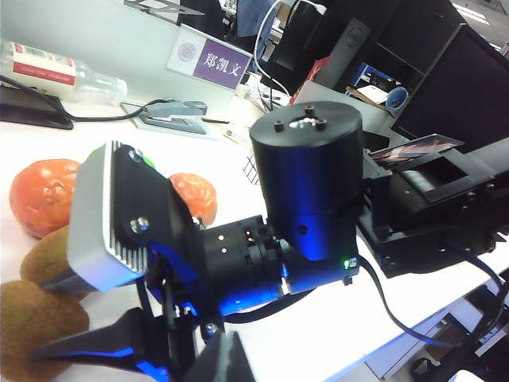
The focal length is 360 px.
The side of the gripper that the kiwi near (37, 316) is on is the left.
Looking down the gripper's axis, the fingertips are behind the kiwi near (37, 316) by 3.4 inches.
